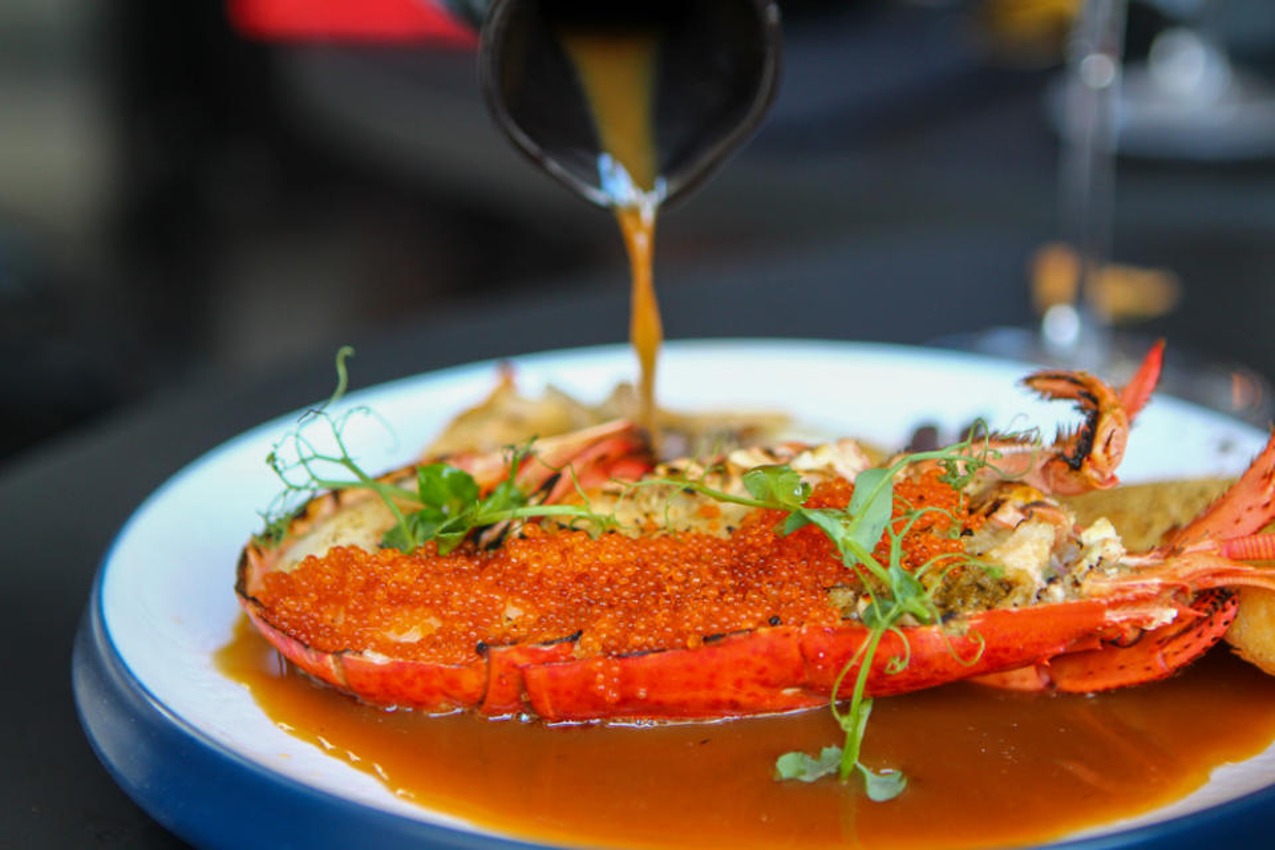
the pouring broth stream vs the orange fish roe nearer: The orange fish roe
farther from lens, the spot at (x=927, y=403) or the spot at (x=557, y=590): The spot at (x=927, y=403)
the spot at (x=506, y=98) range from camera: 39.7 centimeters
